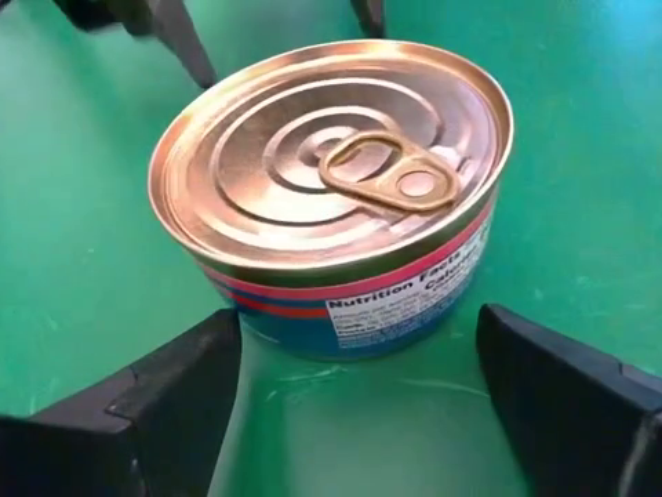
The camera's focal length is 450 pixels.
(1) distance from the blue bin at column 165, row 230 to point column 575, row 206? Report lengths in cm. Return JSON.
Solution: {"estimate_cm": null}
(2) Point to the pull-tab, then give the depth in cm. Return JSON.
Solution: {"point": [395, 169], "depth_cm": 9.2}
